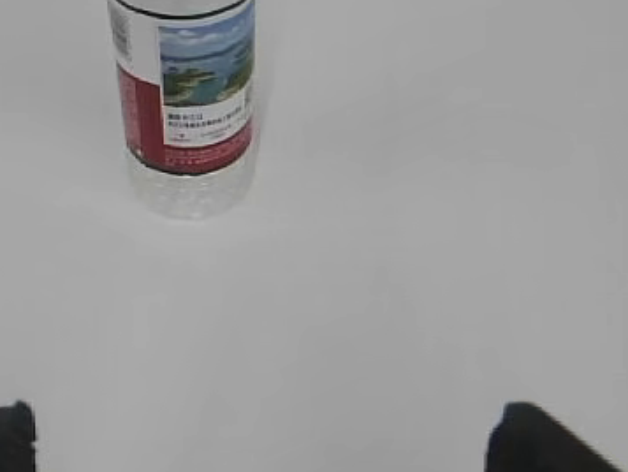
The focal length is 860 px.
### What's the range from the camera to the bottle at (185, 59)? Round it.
35cm or so.

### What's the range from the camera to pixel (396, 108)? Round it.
50cm or so.

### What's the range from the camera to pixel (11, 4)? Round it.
53cm or so.

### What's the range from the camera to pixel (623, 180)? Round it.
48cm or so.

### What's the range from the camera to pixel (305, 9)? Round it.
55cm or so.

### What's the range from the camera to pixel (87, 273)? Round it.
41cm or so.

